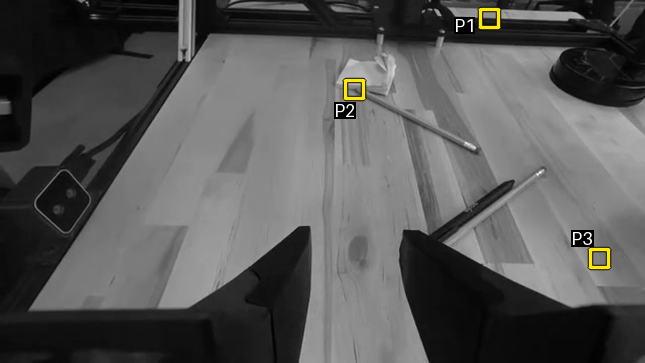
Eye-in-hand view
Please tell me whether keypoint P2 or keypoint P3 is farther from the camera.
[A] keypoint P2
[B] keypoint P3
[A]
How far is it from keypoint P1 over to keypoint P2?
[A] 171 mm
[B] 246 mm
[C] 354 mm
[C]
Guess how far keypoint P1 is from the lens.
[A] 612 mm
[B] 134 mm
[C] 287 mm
[A]
